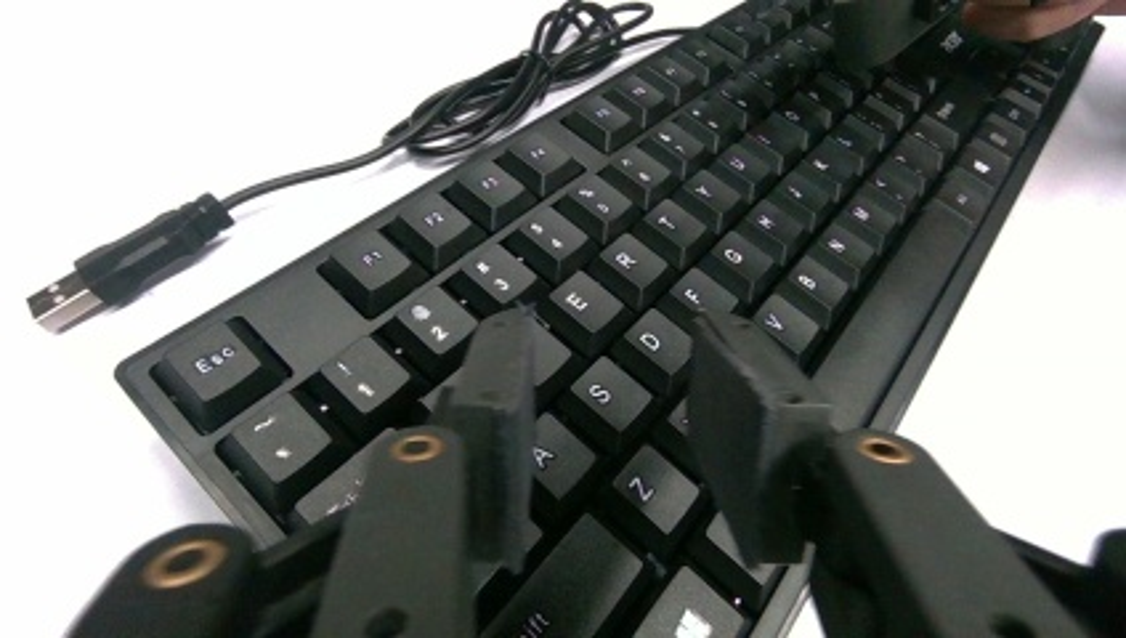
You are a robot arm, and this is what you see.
To approach the USB plug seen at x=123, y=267, should a gripper at the image's centre head left or right in the picture?
[A] left [B] right
Answer:
A
Suppose the image were accidentally flipped top-to-bottom. On which side of centre would the USB plug then be, right or left?
[A] right [B] left
Answer:
B
